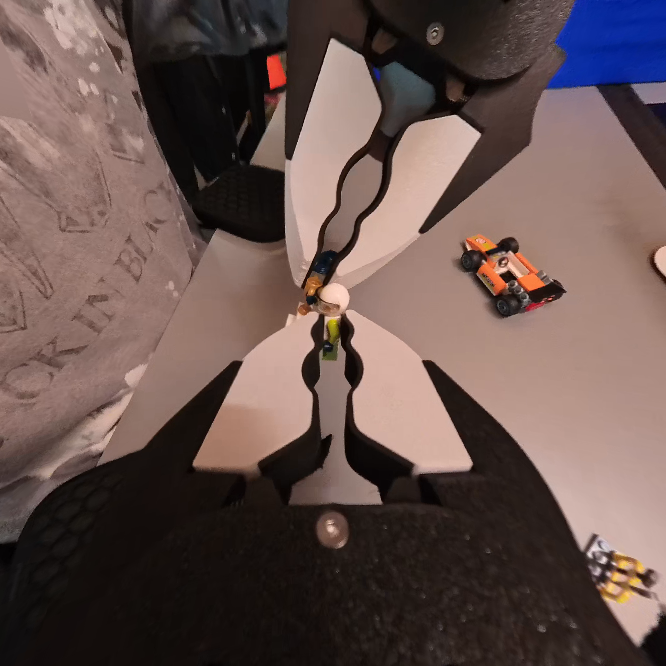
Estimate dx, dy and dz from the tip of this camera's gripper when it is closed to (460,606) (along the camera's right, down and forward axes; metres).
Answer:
(0.019, 0.049, -0.103)

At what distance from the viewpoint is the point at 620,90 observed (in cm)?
44.9

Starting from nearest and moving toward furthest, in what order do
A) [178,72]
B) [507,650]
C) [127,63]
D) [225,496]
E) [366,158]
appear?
[507,650] → [225,496] → [127,63] → [366,158] → [178,72]

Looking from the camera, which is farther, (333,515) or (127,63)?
(127,63)

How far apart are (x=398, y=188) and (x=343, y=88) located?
0.132 feet

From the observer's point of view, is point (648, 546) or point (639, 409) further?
point (639, 409)

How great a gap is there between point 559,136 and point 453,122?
461mm

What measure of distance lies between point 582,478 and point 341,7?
0.296m

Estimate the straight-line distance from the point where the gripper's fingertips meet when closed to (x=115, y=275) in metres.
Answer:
0.230

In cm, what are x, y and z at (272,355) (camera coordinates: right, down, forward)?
(-2.1, 0.8, 9.8)

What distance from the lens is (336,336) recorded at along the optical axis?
131mm

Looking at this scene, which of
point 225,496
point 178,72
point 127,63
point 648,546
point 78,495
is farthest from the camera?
point 178,72

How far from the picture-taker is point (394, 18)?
0.302 feet

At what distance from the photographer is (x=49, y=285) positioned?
8.17 inches

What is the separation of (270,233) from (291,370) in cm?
31.0

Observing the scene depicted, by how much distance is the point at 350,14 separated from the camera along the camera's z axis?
95 millimetres

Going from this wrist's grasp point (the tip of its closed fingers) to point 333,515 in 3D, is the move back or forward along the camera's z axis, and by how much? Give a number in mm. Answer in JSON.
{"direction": "back", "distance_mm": 92}

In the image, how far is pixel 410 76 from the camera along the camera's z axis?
0.391ft

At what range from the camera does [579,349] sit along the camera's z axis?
247 millimetres

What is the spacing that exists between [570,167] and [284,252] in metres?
0.394

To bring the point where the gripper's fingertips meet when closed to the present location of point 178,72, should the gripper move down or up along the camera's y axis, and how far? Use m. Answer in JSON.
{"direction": "up", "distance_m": 0.679}

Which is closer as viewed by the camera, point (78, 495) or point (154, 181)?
point (78, 495)

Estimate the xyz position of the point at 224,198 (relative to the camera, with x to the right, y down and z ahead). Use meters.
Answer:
(-0.154, -0.191, 0.398)

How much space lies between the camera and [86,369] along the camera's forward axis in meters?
0.244

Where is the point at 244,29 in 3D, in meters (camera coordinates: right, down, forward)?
(-0.086, -0.294, 0.271)

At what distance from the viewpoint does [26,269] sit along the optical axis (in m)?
0.194

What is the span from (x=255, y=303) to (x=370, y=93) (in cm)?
24.4
